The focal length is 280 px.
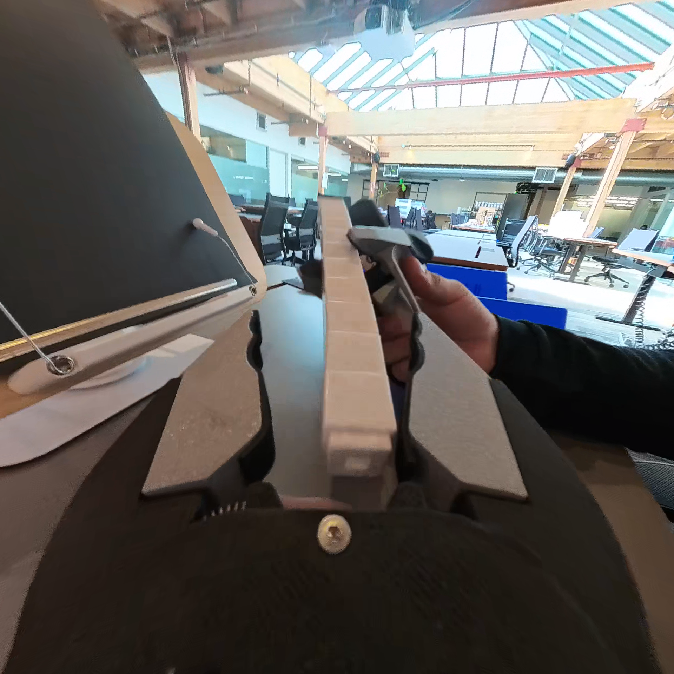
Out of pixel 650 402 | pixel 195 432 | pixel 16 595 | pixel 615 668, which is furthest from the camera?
pixel 650 402

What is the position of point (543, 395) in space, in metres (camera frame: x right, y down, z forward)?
(0.189, 0.053, 0.258)

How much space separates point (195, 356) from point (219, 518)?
0.34 metres

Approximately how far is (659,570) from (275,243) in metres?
3.16

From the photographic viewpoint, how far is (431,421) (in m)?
0.07

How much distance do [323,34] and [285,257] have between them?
304.6cm

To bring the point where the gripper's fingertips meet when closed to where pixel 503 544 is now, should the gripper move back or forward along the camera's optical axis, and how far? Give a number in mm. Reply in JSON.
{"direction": "back", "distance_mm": 103}

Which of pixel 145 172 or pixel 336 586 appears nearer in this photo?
pixel 336 586

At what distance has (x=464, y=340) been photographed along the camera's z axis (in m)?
0.24

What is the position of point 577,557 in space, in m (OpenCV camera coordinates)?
(0.043, 0.039, 0.050)

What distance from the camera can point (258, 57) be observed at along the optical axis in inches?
163.50

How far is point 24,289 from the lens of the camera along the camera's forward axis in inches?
6.61

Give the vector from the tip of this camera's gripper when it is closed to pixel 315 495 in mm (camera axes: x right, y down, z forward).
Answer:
(-15, 127, 48)

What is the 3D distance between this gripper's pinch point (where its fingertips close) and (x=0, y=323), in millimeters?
184

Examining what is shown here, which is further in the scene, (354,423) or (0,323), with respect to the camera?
(0,323)

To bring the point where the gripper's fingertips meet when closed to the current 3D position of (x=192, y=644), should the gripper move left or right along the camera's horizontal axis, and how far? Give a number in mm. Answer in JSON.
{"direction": "left", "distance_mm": 19}

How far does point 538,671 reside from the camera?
3.7 centimetres

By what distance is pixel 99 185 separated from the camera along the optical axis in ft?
0.74

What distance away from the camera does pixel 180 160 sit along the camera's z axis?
313 mm

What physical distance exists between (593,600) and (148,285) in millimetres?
287

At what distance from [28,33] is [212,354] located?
0.34m

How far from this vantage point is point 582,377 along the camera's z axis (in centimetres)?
25.6

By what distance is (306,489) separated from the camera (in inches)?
8.03

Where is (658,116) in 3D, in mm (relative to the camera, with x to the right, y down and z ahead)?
(5198, -3570, 4569)

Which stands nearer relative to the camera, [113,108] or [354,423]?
[354,423]

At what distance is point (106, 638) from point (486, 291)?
579 millimetres

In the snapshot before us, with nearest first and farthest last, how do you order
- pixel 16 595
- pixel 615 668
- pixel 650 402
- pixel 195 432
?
pixel 615 668 → pixel 195 432 → pixel 16 595 → pixel 650 402
